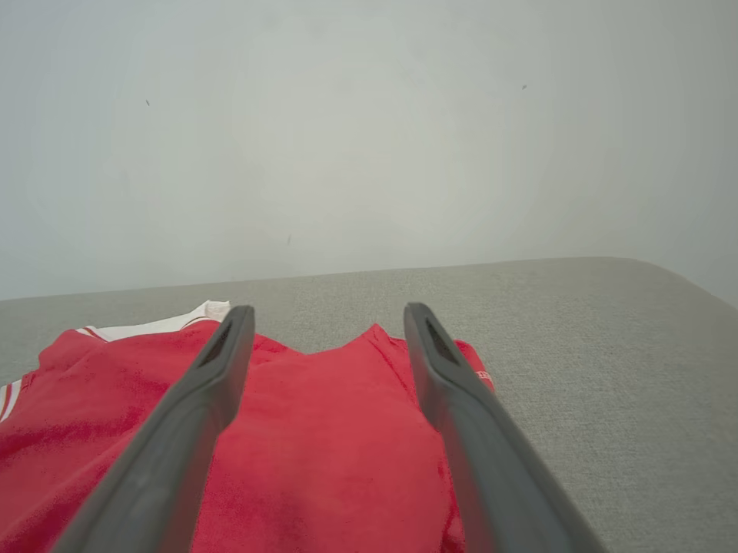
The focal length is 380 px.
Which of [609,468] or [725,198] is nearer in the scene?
[609,468]

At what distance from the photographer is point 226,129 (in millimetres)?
590

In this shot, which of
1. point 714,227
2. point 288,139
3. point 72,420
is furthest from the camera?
point 714,227

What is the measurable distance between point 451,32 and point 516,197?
27.3 cm

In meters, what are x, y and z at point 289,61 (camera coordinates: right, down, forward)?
(-0.120, -0.324, 0.554)

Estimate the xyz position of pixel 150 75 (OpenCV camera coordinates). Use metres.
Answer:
(-0.341, -0.314, 0.556)

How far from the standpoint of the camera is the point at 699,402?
0.864ft

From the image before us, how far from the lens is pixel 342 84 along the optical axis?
56.9 cm

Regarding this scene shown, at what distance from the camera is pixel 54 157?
1.981 feet

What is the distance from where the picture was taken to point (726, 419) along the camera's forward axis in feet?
0.82

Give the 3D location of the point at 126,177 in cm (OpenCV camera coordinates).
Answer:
(-42.1, -17.3, 61.9)

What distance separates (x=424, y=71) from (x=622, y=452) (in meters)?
0.53

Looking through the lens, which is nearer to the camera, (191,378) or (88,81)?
(191,378)

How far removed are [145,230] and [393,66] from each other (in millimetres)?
508

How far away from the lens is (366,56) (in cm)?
55.5

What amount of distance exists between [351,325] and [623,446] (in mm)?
220

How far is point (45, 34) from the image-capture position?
528 millimetres

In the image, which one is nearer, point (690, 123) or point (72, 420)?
point (72, 420)

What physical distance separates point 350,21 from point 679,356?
558mm

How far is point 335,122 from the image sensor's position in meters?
0.59

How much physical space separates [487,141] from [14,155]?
2.654ft

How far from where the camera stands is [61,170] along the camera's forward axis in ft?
2.01

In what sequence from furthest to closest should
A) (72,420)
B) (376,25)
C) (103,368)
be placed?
(376,25) > (103,368) > (72,420)
